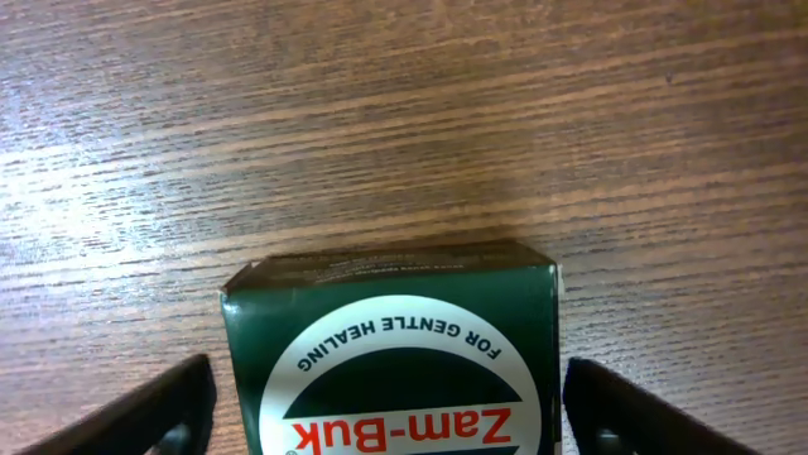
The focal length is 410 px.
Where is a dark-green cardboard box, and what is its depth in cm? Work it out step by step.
Location: (394, 343)
Endpoints: (230, 348), (557, 348)
Size in pixels = 557 - 230 = 327 px
True size ≈ 6.2 cm
Distance from the camera = focal length · true size / size in pixels = 410 · 6.2 / 327 = 7.8 cm
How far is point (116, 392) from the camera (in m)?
0.11
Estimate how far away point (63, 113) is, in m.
0.10
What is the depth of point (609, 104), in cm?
9.5
